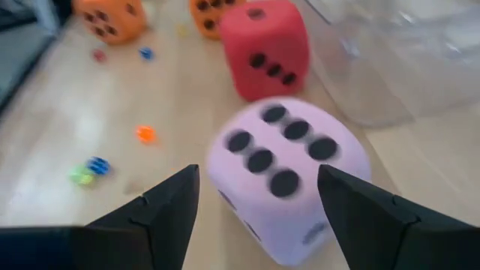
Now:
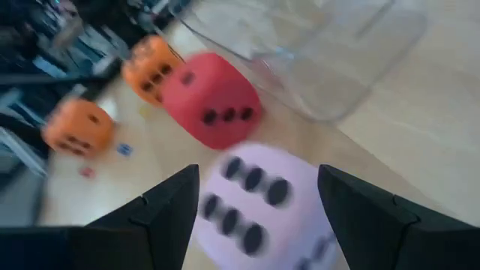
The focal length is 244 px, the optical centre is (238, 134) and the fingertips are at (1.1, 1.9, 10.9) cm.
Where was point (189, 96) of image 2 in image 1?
[251, 30]
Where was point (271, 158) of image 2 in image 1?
[322, 118]
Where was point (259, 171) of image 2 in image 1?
[306, 124]
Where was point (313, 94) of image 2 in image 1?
[358, 95]
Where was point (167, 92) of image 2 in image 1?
[229, 15]
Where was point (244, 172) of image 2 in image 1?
[286, 121]
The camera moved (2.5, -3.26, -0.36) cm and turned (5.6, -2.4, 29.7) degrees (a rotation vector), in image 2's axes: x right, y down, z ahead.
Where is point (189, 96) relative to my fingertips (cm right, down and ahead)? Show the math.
Same point in image 1: (251, 30)
Lens distortion: small
Without the rotation = (251, 30) rotated by (-5.6, 2.4, -29.7) degrees = (215, 61)
Parallax in y = 61 - 96 = -35 px
Pixels from centre = 61 - 134 = -73 px
Depth = (focal length * move down - pixels from centre * move ahead) / parallax = (244 * (-3.26) - (-73) * (-0.36)) / (-35) = (-795.44 - 26.28) / (-35) = -821.72 / (-35) = 23.5 cm
Right of the camera = (x - centre x) * depth / focal length = (189 - 238) * 23.5 / 244 = -4.7 cm
Down from the camera = (y - centre y) * depth / focal length = (96 - 134) * 23.5 / 244 = -3.7 cm
Offset = (right, down, depth) - fingertips = (-4.7, -3.7, 23.5) - (1.1, 1.9, 10.9) = (-5.8, -5.6, 12.6) cm
Would the fingertips close on that exact spot? no
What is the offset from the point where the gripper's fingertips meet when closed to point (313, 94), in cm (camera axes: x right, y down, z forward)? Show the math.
Same point in image 1: (358, 95)
Lens distortion: small
Without the rotation = (358, 95) rotated by (-5.6, 2.4, -29.7) degrees = (338, 61)
Parallax in y = 61 - 94 = -33 px
Pixels from centre = 61 - 134 = -73 px
Depth = (focal length * move down - pixels from centre * move ahead) / parallax = (244 * (-3.26) - (-73) * (-0.36)) / (-33) = (-795.44 - 26.28) / (-33) = -821.72 / (-33) = 24.9 cm
Right of the camera = (x - centre x) * depth / focal length = (313 - 238) * 24.9 / 244 = 7.7 cm
Down from the camera = (y - centre y) * depth / focal length = (94 - 134) * 24.9 / 244 = -4.1 cm
Offset = (right, down, depth) - fingertips = (7.7, -4.1, 24.9) - (1.1, 1.9, 10.9) = (6.6, -6.0, 14.0) cm
Would the fingertips close on that exact spot? no
